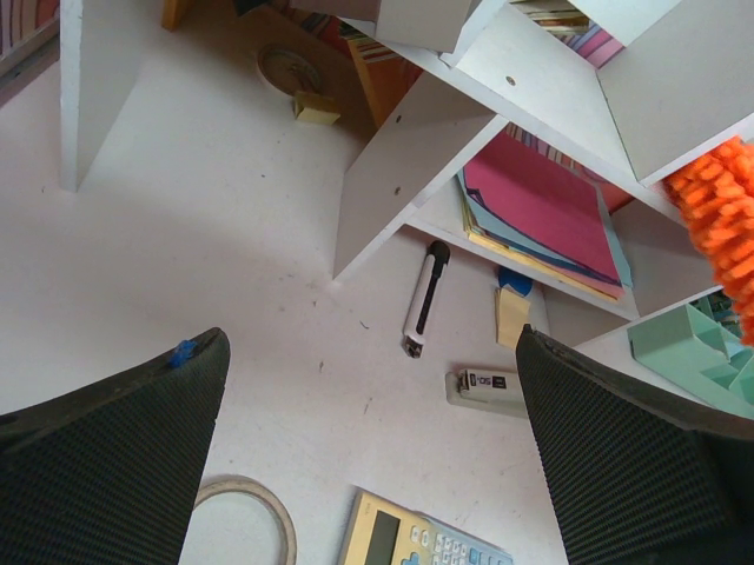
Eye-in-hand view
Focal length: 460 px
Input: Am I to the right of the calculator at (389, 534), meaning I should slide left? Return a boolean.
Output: False
